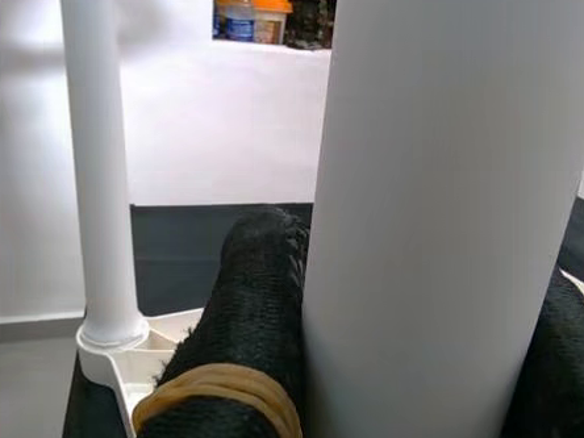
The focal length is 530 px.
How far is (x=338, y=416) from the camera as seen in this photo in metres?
0.065

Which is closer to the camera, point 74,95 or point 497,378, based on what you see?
point 497,378

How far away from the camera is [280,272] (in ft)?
0.241

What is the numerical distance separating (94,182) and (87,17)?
0.347 feet

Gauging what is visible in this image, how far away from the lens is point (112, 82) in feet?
1.189

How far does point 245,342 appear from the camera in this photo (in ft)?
0.202

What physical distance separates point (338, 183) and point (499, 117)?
0.018 metres

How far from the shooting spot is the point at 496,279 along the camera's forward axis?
0.186 ft

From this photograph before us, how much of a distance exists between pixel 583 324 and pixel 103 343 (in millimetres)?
403

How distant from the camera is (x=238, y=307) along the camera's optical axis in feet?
0.220

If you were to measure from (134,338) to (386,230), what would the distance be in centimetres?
39.4

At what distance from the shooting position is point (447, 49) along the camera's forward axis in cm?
5.2

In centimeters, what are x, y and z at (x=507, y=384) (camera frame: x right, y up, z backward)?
(2.6, -2.0, -6.3)

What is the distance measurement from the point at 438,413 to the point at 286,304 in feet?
0.075

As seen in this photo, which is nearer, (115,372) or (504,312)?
(504,312)

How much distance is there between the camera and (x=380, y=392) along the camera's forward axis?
6.1 cm

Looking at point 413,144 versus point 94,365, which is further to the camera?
point 94,365

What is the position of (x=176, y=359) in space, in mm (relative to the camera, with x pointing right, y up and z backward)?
(-13, -16, -62)

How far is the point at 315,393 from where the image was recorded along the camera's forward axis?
0.067 metres

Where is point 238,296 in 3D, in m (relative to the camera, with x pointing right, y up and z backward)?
(-0.007, -0.010, -0.069)
